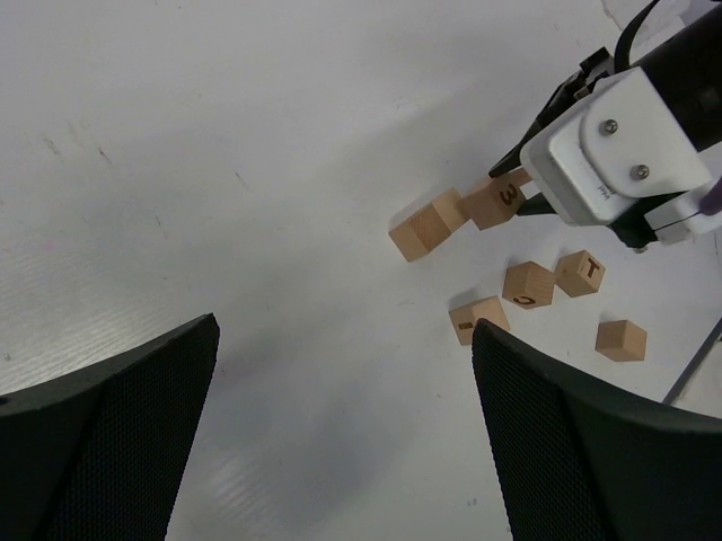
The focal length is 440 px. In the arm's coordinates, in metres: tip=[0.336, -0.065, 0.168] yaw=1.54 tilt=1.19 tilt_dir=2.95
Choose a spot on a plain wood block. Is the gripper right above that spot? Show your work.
Plain wood block: pixel (621, 338)
Spot straight below the gripper: (257, 360)
Offset right in the picture ~ 0.325 m
Offset up in the picture ~ 0.034 m
Picture right, in the arm's axes = (cos(yaw), sin(yaw)) = (cos(1.54), sin(1.54)) = (0.031, 1.000)
Picture up, in the arm's axes = (-sin(yaw), cos(yaw)) = (-1.000, 0.031)
Move = offset right * picture right + offset up * picture up = 0.325 * (0.031, 1.000) + 0.034 * (-1.000, 0.031) = (-0.024, 0.326) m
New position = tip + move = (0.336, -0.065) + (-0.024, 0.326) = (0.312, 0.261) m
Distance to move = sqrt((-0.024)**2 + 0.326**2) = 0.327 m
Lined up (within 0.02 m)? 0.327 >= 0.02, so no
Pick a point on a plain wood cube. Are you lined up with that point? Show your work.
Plain wood cube: pixel (530, 282)
Spot straight below the gripper: (257, 360)
Offset right in the picture ~ 0.217 m
Offset up in the picture ~ 0.074 m
Picture right, in the arm's axes = (cos(yaw), sin(yaw)) = (cos(1.54), sin(1.54)) = (0.031, 1.000)
Picture up, in the arm's axes = (-sin(yaw), cos(yaw)) = (-1.000, 0.031)
Move = offset right * picture right + offset up * picture up = 0.217 * (0.031, 1.000) + 0.074 * (-1.000, 0.031) = (-0.067, 0.219) m
New position = tip + move = (0.336, -0.065) + (-0.067, 0.219) = (0.269, 0.154) m
Distance to move = sqrt((-0.067)**2 + 0.219**2) = 0.229 m
Lined up (within 0.02 m)? 0.229 >= 0.02, so no
